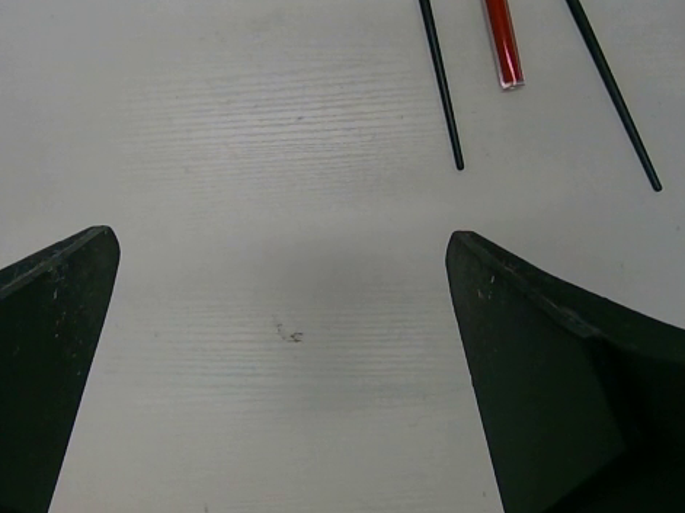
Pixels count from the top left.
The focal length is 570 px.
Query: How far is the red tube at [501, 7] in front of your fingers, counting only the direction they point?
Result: Looks like 20.0 centimeters.
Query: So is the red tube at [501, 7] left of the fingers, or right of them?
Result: Right!
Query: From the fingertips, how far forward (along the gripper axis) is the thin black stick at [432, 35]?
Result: 19.4 centimeters forward.
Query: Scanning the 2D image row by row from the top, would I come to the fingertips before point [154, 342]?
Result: Yes.
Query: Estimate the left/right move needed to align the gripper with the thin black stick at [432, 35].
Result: Maybe 8.1 centimeters to the right.
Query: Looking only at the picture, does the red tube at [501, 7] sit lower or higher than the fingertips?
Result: In the picture, the red tube at [501, 7] appears higher than the fingertips.
